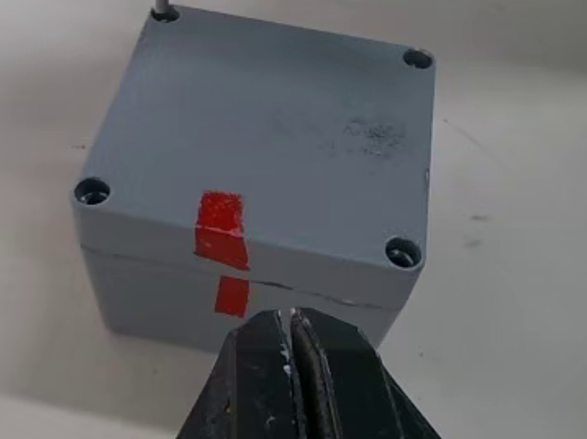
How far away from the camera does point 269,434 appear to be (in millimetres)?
65

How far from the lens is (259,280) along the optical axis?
0.140 meters

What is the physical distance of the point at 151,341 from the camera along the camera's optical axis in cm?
16.9

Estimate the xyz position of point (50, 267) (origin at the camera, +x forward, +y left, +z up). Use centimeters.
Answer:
(17.9, 7.0, -1.4)

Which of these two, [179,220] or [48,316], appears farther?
[48,316]

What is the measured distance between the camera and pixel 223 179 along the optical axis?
0.448ft

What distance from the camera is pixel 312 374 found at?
74mm

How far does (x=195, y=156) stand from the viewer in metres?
0.139

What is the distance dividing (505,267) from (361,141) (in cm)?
7.8

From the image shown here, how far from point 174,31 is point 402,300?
87 millimetres

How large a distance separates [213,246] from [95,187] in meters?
0.028

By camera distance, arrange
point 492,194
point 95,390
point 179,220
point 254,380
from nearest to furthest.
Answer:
point 254,380 → point 179,220 → point 95,390 → point 492,194

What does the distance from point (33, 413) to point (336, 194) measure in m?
0.092

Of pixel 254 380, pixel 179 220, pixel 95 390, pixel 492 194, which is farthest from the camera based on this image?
pixel 492 194

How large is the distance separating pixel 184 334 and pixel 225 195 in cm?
4.8

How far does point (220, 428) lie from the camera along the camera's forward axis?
67 mm

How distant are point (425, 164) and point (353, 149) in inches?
0.64

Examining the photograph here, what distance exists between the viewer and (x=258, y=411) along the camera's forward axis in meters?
0.068

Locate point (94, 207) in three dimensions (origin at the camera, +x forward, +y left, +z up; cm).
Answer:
(12.8, 4.0, 0.3)

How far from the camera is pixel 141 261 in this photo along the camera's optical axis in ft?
0.460

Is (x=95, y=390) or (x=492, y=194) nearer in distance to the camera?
(x=95, y=390)

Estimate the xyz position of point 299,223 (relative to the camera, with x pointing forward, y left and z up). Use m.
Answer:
(0.133, -0.001, -0.001)

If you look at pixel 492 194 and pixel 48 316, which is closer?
pixel 48 316
